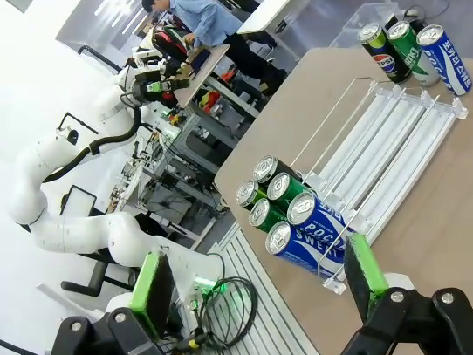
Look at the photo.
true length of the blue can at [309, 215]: 8.5 cm.
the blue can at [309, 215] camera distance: 43.1 cm.
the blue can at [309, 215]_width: 4.8 cm.
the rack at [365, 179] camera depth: 57.4 cm.
